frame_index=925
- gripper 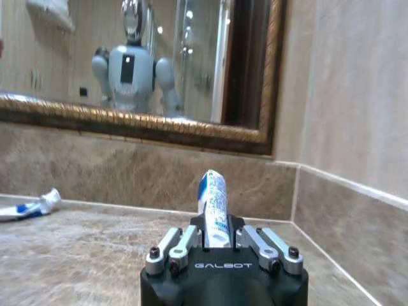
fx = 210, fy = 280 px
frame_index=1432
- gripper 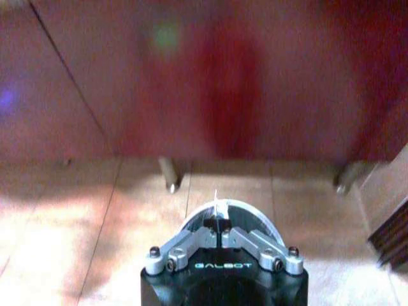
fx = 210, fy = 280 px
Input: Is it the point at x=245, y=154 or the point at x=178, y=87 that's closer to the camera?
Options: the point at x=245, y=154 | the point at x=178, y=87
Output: the point at x=178, y=87
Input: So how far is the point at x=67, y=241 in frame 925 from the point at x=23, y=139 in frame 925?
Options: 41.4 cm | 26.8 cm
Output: 26.8 cm
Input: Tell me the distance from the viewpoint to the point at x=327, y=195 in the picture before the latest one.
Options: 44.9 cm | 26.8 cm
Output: 44.9 cm
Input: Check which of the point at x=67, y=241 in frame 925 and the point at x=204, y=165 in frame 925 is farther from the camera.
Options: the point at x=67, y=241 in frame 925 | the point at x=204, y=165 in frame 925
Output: the point at x=204, y=165 in frame 925
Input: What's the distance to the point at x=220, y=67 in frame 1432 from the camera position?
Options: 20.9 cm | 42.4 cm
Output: 42.4 cm
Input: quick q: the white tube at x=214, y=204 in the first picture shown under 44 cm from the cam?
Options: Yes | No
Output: Yes
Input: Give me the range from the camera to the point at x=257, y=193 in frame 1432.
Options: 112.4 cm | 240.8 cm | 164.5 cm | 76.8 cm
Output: 76.8 cm
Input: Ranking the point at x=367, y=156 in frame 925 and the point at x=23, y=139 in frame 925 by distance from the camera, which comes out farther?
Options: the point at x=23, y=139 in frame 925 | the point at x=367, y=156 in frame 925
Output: the point at x=23, y=139 in frame 925
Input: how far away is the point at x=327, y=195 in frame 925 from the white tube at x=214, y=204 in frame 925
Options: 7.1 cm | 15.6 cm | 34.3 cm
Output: 34.3 cm
